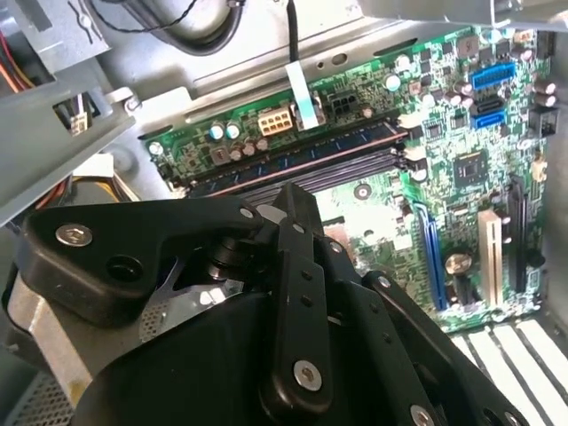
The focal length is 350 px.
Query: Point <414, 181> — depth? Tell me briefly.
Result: Maybe 23.5 centimetres.
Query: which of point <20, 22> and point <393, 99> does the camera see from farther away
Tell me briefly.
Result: Point <393, 99> is the more distant one.
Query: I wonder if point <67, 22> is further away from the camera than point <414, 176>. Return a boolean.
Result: false
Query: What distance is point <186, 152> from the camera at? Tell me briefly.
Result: Somewhere near 22.4 centimetres.
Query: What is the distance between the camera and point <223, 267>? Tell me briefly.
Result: Roughly 10.7 centimetres from the viewpoint.
